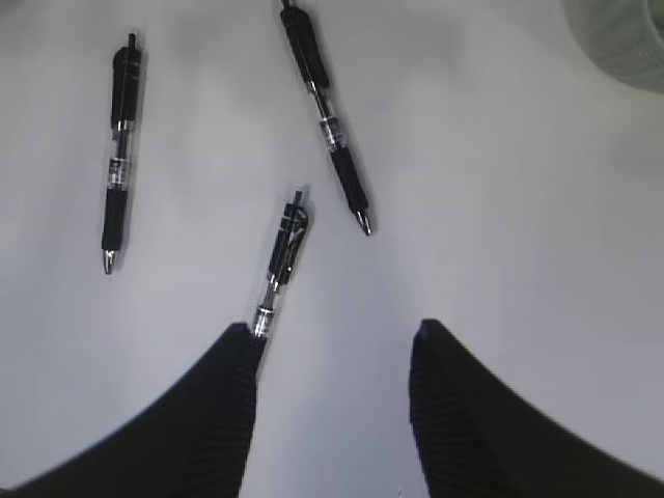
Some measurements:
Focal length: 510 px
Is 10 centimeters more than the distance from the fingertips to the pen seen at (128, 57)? No
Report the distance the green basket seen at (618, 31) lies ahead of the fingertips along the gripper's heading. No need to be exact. About 14 centimeters
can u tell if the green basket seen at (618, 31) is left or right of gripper Right
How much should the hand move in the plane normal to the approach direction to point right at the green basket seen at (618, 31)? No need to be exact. Right by 13 centimeters, up by 6 centimeters
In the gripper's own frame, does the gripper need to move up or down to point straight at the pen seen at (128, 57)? Up
